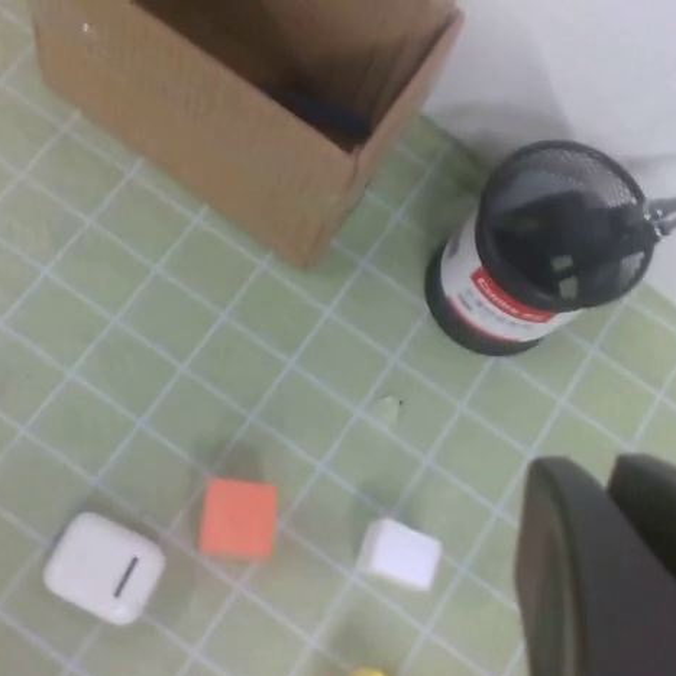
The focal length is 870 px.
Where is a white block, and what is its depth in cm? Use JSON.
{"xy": [398, 553], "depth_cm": 46.3}
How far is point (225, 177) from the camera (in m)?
0.494
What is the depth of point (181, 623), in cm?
45.8
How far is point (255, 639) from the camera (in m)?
0.462
